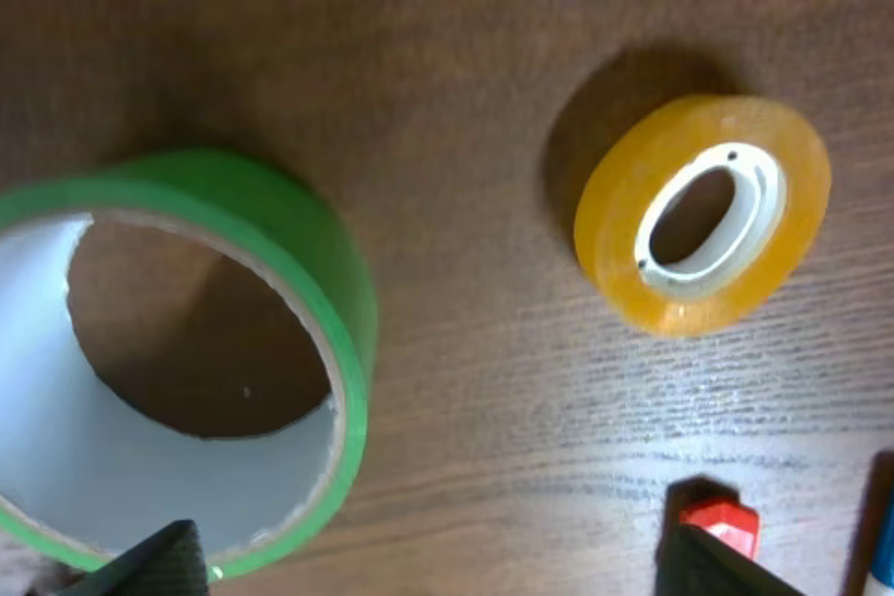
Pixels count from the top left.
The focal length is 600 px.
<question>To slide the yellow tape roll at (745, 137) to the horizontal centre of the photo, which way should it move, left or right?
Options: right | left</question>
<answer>left</answer>
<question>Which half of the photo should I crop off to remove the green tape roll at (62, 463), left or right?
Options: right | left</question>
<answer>left</answer>
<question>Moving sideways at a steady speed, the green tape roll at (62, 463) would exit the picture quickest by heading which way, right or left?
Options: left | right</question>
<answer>left</answer>
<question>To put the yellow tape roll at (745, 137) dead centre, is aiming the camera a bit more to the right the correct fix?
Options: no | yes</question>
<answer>yes</answer>
